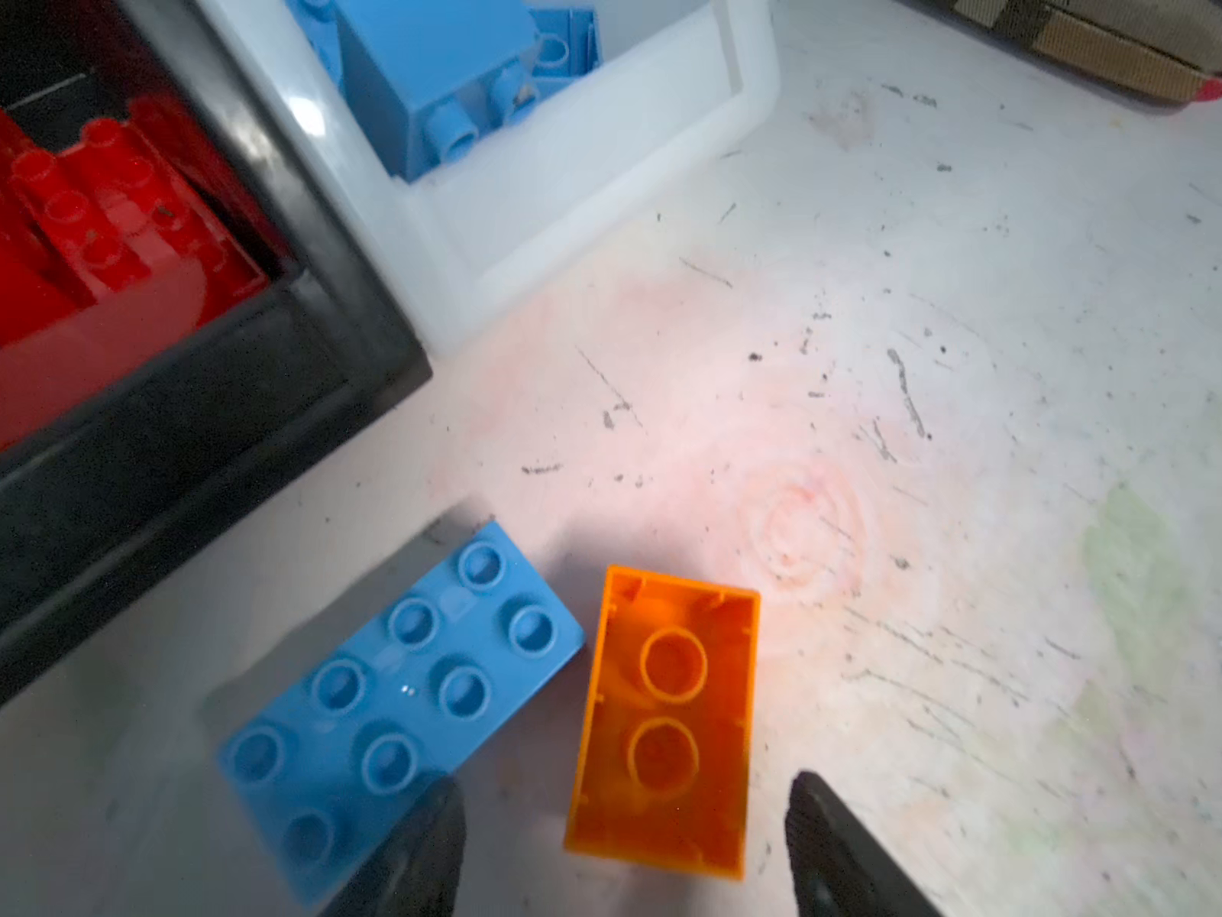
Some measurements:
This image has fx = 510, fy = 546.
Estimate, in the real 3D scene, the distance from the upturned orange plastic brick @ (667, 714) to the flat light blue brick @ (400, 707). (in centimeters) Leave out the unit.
5.0
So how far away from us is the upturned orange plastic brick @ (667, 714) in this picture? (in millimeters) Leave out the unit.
98
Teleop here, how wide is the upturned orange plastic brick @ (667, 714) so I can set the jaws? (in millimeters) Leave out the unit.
31
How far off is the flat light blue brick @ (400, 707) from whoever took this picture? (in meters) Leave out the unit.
0.095
